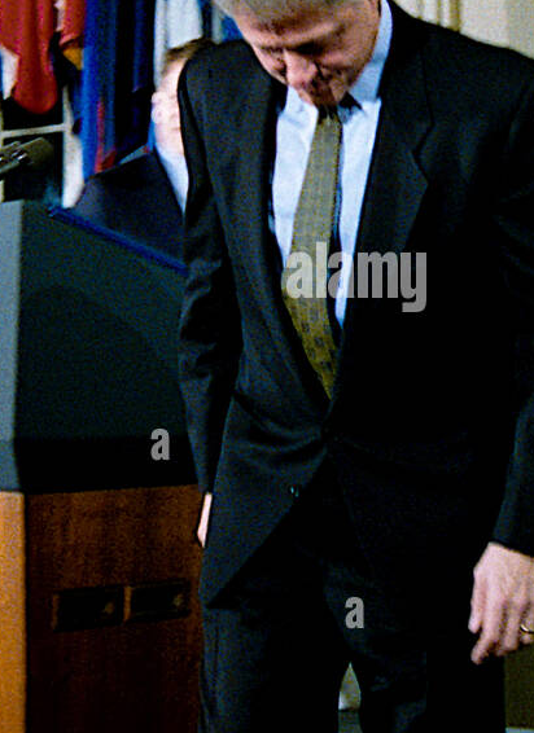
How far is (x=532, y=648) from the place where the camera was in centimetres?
504

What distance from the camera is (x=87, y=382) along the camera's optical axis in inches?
79.7

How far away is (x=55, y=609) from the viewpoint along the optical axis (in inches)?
79.5

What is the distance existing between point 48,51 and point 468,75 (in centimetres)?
395

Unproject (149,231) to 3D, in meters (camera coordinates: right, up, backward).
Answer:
(-0.26, 0.30, -3.45)

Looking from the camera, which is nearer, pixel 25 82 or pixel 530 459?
pixel 530 459

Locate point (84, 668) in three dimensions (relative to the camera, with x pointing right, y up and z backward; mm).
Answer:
(-238, -397, -2066)

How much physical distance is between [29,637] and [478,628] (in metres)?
0.64

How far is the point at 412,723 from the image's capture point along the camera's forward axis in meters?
1.65

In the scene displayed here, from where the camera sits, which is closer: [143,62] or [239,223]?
[239,223]

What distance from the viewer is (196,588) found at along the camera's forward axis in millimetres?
2219

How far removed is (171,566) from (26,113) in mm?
4804

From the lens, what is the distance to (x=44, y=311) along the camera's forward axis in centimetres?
198

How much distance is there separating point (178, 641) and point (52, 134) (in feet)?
15.4

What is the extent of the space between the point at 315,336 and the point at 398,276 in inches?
4.6

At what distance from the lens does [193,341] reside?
189 centimetres

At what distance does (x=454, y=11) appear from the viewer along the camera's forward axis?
4837mm

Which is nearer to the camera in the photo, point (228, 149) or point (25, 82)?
point (228, 149)

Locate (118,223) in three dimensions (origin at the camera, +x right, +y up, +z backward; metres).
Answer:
(-0.33, 0.32, -3.47)

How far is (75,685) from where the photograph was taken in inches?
80.8

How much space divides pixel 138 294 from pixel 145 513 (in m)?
0.30
